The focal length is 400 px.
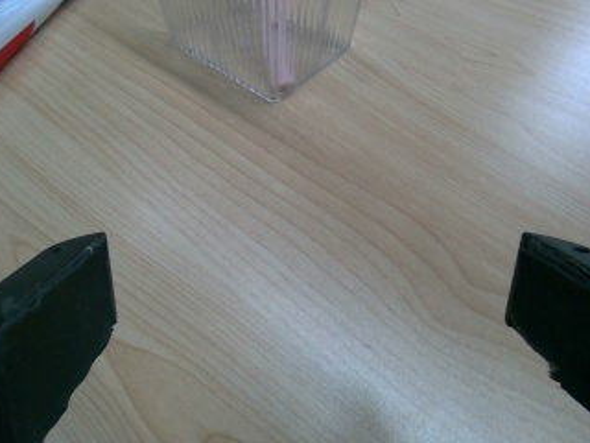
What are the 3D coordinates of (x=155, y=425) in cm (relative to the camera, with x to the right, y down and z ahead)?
(-5.3, 7.7, 14.8)

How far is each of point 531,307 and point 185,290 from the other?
0.443ft

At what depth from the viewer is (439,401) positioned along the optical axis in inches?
6.22

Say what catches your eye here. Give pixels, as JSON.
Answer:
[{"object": "clear plastic cup", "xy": [262, 41]}]

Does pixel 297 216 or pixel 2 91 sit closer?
pixel 297 216

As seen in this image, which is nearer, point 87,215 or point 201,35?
point 87,215

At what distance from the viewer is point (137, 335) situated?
0.165 metres

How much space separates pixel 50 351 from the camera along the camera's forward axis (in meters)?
0.063

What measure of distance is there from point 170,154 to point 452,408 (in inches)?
7.06

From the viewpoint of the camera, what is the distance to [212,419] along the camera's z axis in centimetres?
15.0

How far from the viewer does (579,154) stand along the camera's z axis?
0.229 metres

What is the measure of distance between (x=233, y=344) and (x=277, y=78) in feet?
0.477

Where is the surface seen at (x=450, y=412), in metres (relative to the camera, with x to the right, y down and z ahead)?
(0.059, 0.073, 0.156)

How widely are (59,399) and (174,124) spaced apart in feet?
0.614

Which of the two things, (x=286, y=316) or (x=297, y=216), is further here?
(x=297, y=216)

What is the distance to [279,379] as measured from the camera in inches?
6.25

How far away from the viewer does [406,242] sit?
19.4cm

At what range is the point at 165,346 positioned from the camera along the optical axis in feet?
0.535
